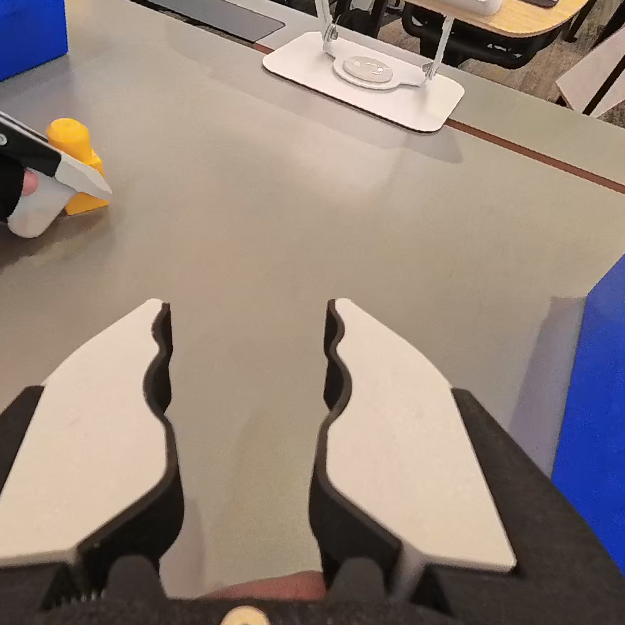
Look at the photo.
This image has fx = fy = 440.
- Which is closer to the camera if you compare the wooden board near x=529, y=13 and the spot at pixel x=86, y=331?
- the spot at pixel x=86, y=331
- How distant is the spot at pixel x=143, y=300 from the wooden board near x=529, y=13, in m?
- 0.399 m
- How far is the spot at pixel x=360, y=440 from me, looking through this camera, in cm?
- 8.0 cm
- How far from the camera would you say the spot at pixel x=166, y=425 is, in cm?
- 7.8 cm
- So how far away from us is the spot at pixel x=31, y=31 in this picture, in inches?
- 15.7 in
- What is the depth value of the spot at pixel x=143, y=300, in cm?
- 27.4 cm
